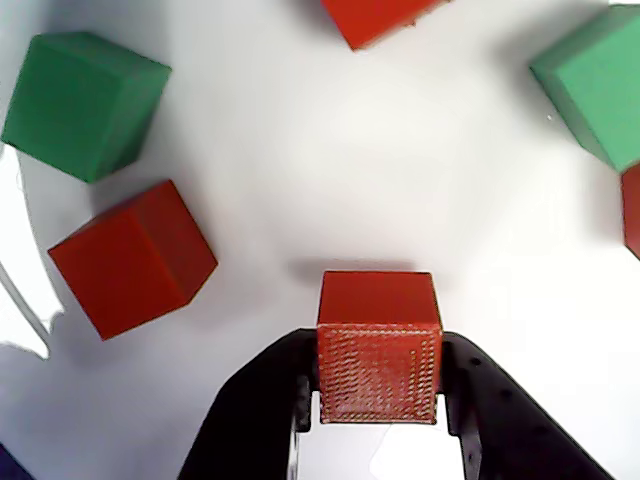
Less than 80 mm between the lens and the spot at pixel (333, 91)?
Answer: No
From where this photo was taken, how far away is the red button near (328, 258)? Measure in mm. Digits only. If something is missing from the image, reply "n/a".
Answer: n/a
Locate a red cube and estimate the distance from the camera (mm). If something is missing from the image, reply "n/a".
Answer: (377, 331), 94 mm
